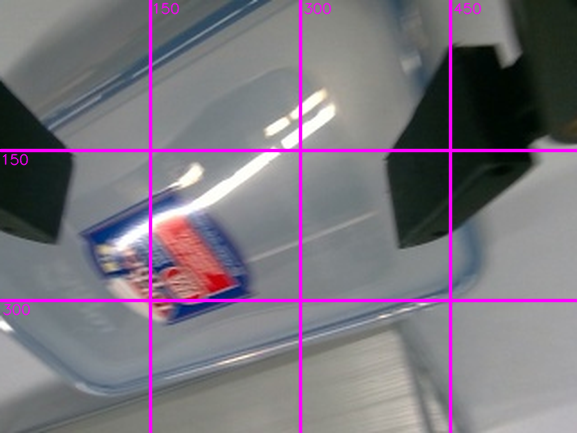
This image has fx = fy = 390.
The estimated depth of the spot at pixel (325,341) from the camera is ten inches.
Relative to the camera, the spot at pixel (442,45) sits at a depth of six inches.
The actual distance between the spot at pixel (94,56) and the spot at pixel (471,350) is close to eleven inches.
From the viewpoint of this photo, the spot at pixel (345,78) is seven inches away.
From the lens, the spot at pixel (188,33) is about six inches away.
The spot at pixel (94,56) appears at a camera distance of six inches.
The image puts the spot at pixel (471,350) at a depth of ten inches.
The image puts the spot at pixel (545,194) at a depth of eight inches.
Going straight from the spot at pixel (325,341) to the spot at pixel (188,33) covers seven inches.
